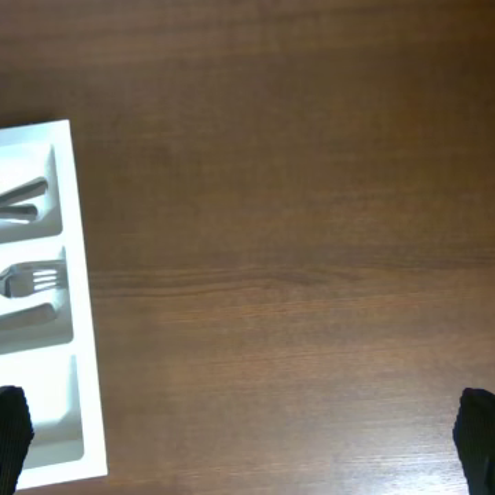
How much approach distance remains between the fingertips and the fork at (29,281)? 0.322 metres.
Where does the fork at (29,281) sit, left or right, with respect to the gripper? Left.
